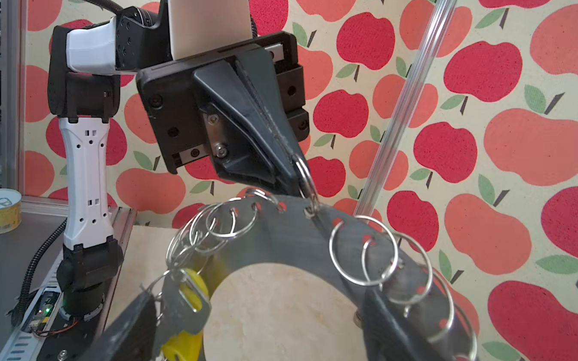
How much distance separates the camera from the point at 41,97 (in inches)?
24.29

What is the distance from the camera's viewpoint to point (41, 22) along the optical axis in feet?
1.821

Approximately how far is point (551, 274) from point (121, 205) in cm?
98.2

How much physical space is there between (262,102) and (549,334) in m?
0.731

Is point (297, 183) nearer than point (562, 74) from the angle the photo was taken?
Yes

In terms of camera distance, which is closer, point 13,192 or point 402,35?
point 13,192

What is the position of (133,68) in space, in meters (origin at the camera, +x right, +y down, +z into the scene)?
(-0.143, -0.096, 0.242)

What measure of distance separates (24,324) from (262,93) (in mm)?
601

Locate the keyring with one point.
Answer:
(309, 187)

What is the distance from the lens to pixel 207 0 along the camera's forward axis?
142mm

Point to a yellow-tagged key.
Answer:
[183,346]

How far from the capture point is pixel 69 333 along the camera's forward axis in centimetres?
47.6

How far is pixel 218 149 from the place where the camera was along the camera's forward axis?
164 millimetres

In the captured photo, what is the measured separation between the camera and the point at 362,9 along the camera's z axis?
0.762m

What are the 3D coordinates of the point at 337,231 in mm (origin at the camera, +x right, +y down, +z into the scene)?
(17, 16, 110)

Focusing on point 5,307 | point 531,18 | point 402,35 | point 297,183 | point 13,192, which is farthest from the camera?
point 402,35

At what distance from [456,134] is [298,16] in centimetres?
50.2

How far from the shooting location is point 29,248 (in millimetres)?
582

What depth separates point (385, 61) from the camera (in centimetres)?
85.5
